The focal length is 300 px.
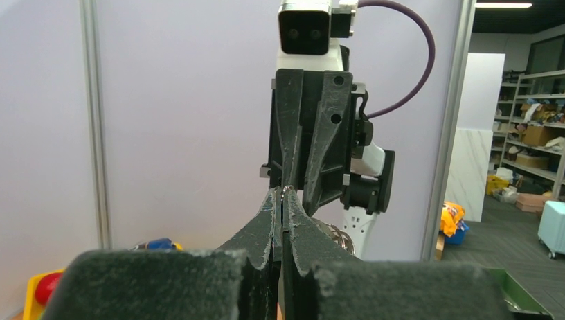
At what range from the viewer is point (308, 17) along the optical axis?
9.08 inches

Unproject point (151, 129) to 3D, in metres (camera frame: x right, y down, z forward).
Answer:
(-0.402, -0.092, 0.919)

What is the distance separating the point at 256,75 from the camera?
2.745 ft

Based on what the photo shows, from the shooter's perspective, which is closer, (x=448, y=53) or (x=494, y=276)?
(x=448, y=53)

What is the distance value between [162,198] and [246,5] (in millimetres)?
629

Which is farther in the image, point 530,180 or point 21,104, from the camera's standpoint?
point 530,180

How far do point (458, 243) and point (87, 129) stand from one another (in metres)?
3.41

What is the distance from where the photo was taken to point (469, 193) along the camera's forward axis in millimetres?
3798

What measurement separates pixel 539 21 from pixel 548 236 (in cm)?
418.4

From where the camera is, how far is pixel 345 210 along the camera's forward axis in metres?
0.60

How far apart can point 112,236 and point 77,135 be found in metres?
0.36

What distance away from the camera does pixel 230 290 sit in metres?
0.03

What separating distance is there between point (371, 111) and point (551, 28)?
669.6 cm

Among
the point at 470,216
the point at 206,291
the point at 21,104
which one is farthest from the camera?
the point at 470,216

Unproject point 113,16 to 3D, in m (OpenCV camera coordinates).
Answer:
(-0.491, -0.419, 0.867)

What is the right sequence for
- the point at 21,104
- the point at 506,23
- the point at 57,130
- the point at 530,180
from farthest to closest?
the point at 506,23
the point at 530,180
the point at 57,130
the point at 21,104

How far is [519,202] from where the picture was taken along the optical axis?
4284 millimetres

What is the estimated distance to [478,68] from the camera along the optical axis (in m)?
3.56

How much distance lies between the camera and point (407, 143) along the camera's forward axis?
2.624 feet

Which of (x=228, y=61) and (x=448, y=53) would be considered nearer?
(x=448, y=53)

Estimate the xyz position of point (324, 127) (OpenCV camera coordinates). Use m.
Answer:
(0.031, -0.024, 0.219)

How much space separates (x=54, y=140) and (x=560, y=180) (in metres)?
5.55

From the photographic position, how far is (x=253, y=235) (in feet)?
0.29
